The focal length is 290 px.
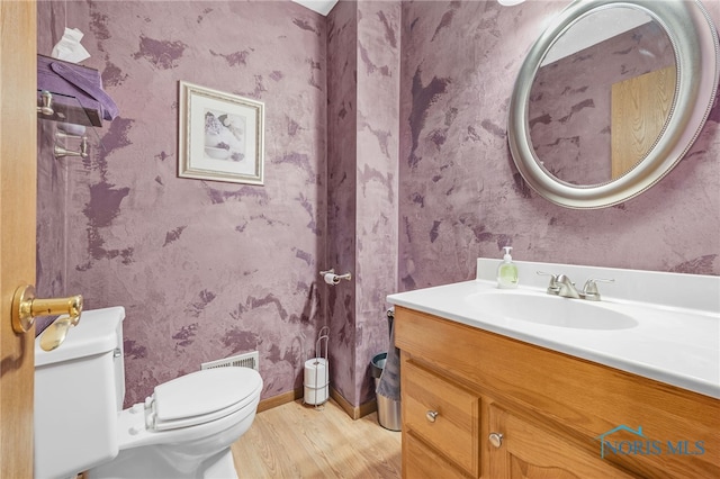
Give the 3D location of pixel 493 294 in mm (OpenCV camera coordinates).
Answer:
(495, 203, 1095)

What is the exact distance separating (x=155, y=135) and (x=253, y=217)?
2.02 ft

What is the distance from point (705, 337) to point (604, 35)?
0.99 metres

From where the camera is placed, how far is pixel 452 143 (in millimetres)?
1509

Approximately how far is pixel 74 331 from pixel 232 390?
56 cm

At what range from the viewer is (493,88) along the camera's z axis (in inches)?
52.7

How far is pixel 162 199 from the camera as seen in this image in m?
1.50

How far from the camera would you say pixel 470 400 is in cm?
77

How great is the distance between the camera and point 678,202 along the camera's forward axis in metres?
0.88

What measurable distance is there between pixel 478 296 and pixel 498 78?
3.21 ft

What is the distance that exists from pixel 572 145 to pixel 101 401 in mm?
1783

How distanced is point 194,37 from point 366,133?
1.03 m

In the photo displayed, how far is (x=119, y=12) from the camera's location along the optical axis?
1383mm

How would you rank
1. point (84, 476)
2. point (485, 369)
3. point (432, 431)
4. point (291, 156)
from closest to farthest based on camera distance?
point (485, 369) < point (432, 431) < point (84, 476) < point (291, 156)

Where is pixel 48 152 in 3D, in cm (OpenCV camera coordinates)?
(-111, -31, 106)

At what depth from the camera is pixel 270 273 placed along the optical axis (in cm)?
181

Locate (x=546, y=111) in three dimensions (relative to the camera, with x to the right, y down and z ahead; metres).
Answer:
(0.73, -0.50, 1.16)

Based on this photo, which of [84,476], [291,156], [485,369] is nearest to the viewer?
[485,369]

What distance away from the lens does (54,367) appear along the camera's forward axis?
820 millimetres

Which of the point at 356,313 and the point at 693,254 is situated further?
the point at 356,313

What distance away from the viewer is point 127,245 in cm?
142

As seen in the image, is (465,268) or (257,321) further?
(257,321)

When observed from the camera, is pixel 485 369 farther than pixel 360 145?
No
